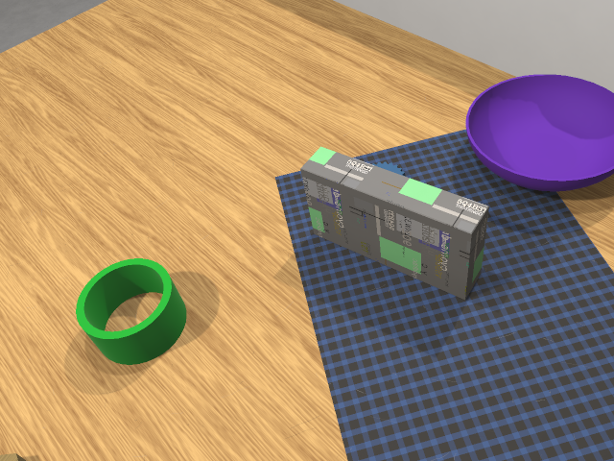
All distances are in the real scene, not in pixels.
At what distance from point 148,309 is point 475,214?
33.9 centimetres

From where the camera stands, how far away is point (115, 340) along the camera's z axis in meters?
0.538

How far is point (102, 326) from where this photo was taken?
59.8cm

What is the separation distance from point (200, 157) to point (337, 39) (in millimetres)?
297

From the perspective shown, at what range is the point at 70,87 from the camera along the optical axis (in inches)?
35.74

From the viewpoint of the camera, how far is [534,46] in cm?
94.4

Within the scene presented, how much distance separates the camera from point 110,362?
577 millimetres

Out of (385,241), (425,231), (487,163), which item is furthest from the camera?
(487,163)

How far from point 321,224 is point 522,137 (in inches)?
10.62

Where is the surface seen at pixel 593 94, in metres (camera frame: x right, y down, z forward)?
(0.330, -0.157, 0.670)

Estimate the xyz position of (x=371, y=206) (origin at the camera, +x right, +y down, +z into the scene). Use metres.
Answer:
(0.060, -0.022, 0.546)

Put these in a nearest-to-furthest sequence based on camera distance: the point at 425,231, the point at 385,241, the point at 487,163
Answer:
1. the point at 425,231
2. the point at 385,241
3. the point at 487,163

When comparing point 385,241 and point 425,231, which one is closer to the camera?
point 425,231

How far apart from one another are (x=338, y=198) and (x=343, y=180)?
24 millimetres

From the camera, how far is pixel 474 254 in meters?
0.525

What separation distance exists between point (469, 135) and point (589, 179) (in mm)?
131

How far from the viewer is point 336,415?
0.507m

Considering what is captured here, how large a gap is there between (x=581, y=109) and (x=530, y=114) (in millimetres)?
58

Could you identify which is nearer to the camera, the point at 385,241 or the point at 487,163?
the point at 385,241

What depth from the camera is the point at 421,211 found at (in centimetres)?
51.2

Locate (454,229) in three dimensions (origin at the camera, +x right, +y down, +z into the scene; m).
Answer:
(0.125, -0.001, 0.497)

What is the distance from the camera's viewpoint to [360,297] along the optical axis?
0.583 meters
